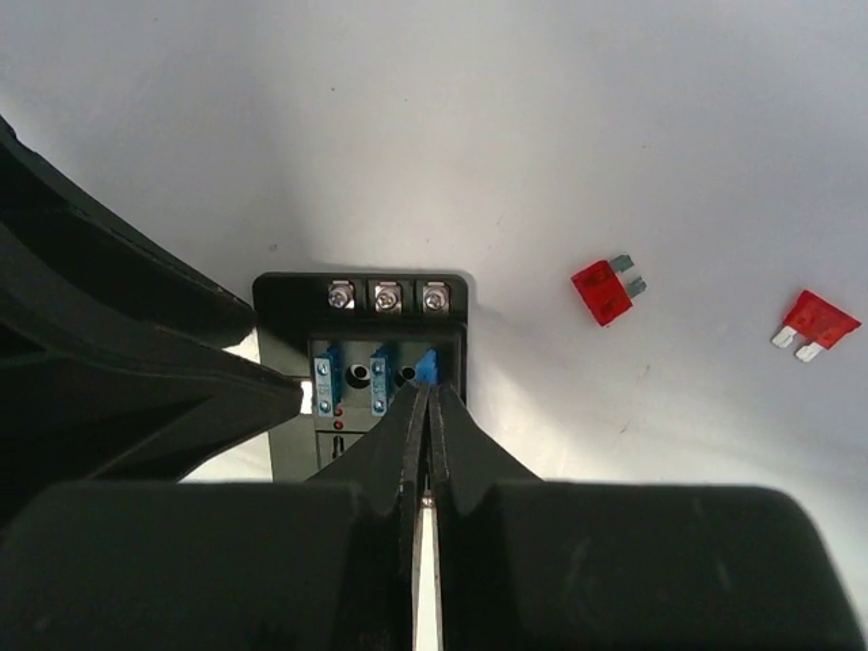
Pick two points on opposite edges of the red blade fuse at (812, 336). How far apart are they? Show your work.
Physical size ≈ 1.9 cm
Opposite edges: (799, 358), (832, 305)
Size in the image = √((832 − 799)² + (358 − 305)²) = 62 px
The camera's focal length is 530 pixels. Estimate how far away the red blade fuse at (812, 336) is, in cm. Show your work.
Distance from the camera = focal length × physical size ÷ size in the image = 530 × 1.9 ÷ 62 = 16.2 cm
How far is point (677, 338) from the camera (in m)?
0.17
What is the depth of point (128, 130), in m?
0.17
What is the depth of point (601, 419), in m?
0.18
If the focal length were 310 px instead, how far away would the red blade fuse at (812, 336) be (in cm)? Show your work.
Distance from the camera = focal length × physical size ÷ size in the image = 310 × 1.9 ÷ 62 = 9.5 cm
